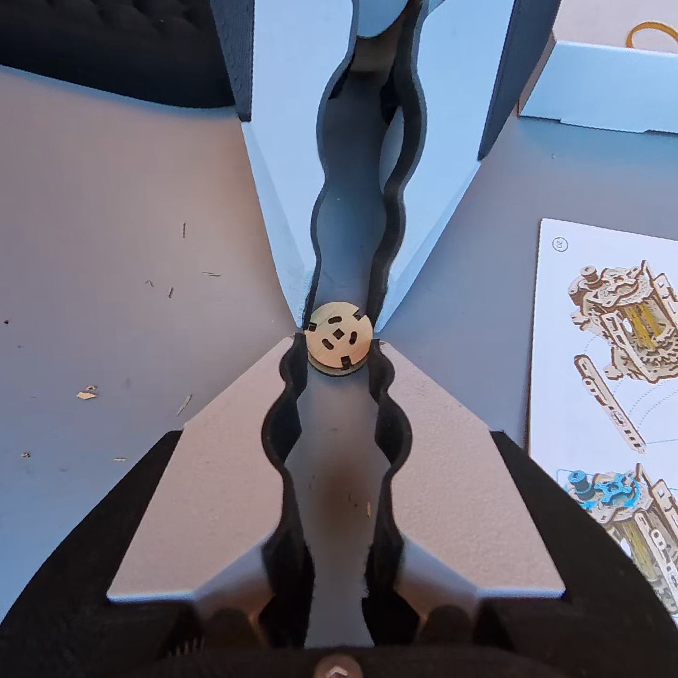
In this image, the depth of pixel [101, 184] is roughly 19 cm.
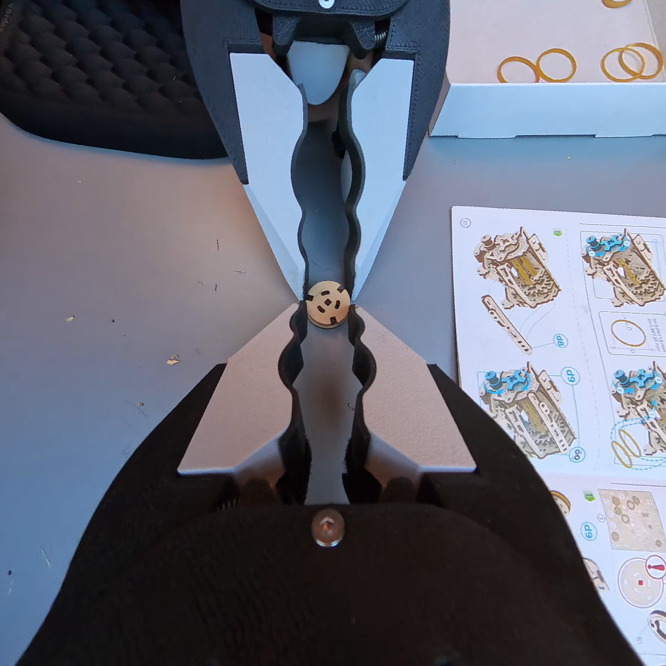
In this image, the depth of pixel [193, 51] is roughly 10 cm.
